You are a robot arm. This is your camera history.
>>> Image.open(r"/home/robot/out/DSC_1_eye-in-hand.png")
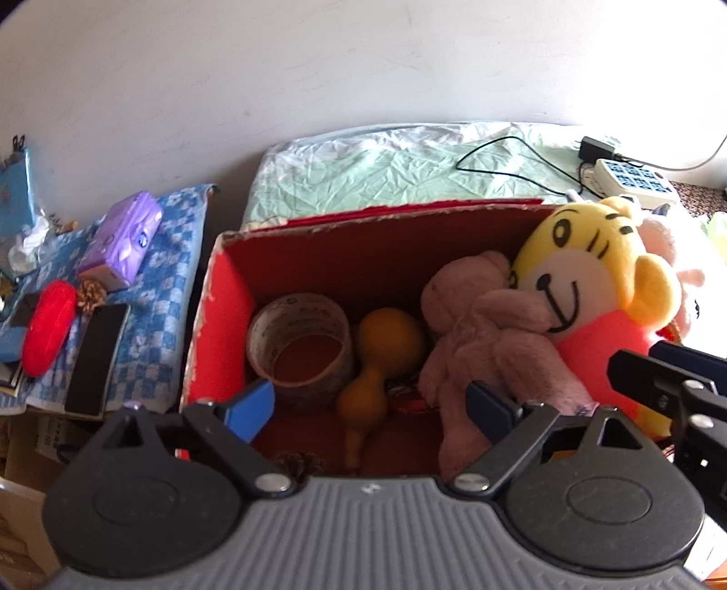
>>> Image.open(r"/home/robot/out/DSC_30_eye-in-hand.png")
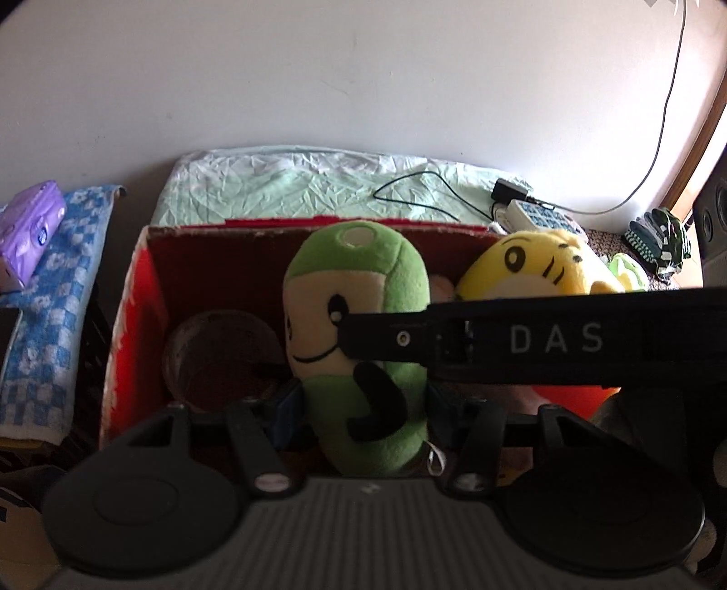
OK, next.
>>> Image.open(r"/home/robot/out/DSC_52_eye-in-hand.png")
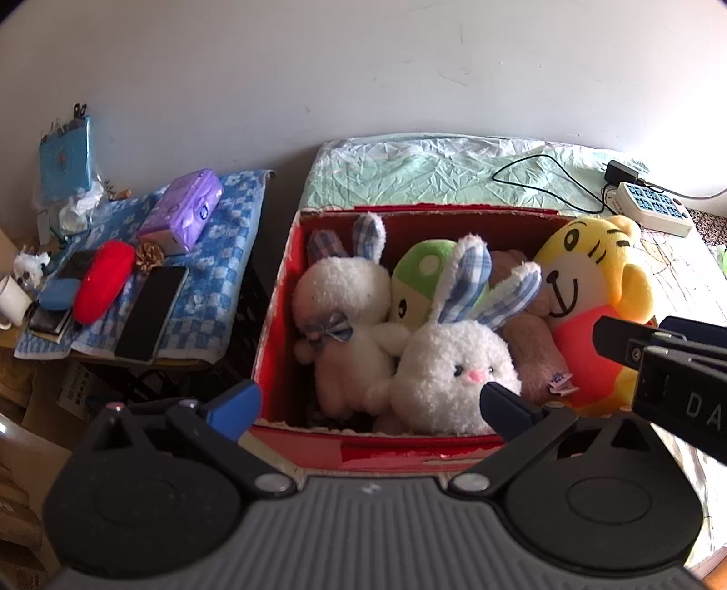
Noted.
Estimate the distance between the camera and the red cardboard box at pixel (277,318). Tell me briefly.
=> It's about 22.5 cm away.
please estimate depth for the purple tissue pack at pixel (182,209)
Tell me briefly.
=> About 44.5 cm from the camera.
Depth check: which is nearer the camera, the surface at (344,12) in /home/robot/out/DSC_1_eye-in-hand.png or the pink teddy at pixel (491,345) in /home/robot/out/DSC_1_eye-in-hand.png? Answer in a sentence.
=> It looks like the pink teddy at pixel (491,345) in /home/robot/out/DSC_1_eye-in-hand.png is nearer.
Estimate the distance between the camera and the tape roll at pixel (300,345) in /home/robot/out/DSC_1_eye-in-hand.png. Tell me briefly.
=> 29.8 cm or so.
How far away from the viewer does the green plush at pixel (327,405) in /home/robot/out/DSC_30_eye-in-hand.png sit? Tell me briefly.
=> It's roughly 12.8 cm from the lens.
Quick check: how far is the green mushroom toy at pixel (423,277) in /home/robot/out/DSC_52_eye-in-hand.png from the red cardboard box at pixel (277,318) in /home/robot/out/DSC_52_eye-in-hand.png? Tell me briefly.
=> I get 10.3 cm.
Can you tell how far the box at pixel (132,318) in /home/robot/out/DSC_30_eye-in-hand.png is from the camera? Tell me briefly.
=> It's roughly 12.7 cm from the lens.
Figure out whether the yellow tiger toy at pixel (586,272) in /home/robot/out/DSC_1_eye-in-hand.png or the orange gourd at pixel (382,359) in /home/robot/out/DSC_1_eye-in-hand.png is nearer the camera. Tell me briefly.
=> The yellow tiger toy is nearer the lens.
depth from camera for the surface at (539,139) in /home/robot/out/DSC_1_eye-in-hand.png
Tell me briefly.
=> It's roughly 50.9 cm from the lens.
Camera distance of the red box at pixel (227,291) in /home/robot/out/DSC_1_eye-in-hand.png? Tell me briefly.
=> Roughly 21.6 cm from the viewpoint.
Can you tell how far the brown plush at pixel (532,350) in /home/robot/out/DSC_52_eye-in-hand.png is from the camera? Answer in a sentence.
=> The brown plush at pixel (532,350) in /home/robot/out/DSC_52_eye-in-hand.png sits about 21.3 cm away.
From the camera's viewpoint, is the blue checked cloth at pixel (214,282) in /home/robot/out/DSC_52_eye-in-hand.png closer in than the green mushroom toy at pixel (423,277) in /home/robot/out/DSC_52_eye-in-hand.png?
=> no
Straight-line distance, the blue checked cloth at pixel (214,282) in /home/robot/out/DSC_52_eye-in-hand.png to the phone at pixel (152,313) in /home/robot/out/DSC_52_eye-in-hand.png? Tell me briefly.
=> approx 10.1 cm
